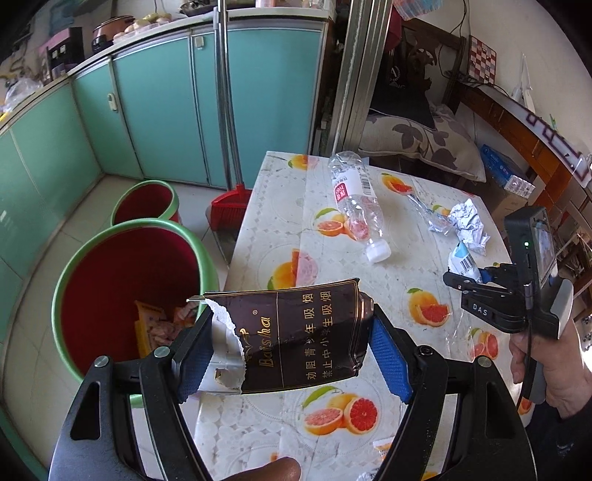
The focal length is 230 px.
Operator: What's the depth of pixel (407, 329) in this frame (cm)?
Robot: 24.1 cm
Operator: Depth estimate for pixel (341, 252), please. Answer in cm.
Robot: 30.2 cm
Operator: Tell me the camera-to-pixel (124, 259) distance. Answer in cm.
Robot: 29.2 cm
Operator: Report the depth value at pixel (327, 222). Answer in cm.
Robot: 33.3 cm
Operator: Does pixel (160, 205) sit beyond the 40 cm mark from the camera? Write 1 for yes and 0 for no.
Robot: 1
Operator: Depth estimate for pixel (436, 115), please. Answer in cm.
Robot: 64.1 cm
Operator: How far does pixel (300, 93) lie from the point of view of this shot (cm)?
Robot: 58.9 cm
